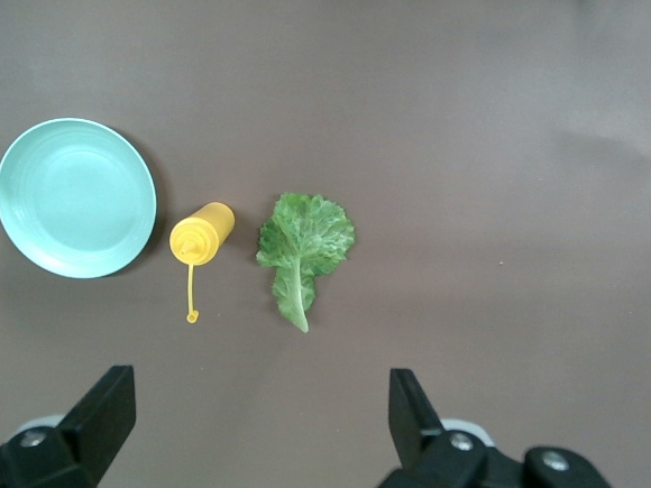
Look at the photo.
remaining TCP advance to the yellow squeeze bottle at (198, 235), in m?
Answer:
About 0.251 m.
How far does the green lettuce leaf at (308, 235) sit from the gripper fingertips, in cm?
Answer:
Around 38.5 cm, I'd say.
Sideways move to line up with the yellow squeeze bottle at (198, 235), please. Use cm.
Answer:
It comes to 7.8 cm to the left.
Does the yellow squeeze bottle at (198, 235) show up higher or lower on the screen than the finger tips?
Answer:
In the photo, the yellow squeeze bottle at (198, 235) appears higher than the finger tips.
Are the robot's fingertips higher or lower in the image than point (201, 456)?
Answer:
In the image, the robot's fingertips appear higher than point (201, 456).
